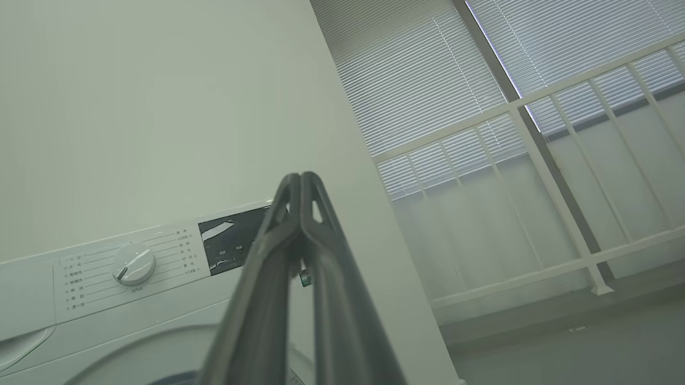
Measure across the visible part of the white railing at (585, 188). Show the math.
Actual span: about 88.7 cm
Endpoints: (545, 88), (613, 258)
Span in the image = sqrt((613 - 545)^2 + (258 - 88)^2) = 183 px
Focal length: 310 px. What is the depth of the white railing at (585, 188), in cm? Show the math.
Depth = focal length * actual span / span in the image = 310 * 88.7 / 183 = 150.3 cm
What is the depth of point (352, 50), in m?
1.917
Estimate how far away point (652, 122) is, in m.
1.385
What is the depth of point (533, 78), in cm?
158.4
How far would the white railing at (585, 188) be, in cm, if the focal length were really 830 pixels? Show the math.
Depth = focal length * actual span / span in the image = 830 * 88.7 / 183 = 402.3 cm
